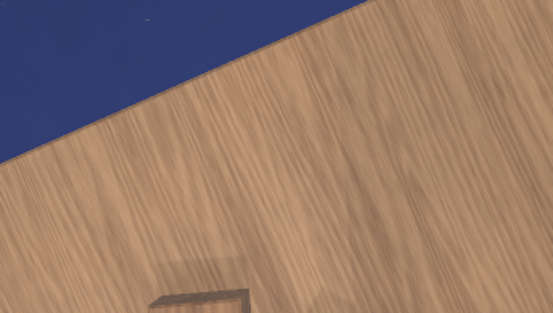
Please determine how far apart point (312, 167) and point (534, 18) are. Report lengths in inches. No need to be exact. Just the number.
6
What's the depth to point (376, 103) in inches? No need to be exact. Just the number.
15
Depth reading at point (335, 137) in inches? No need to be exact. Just the number.
15
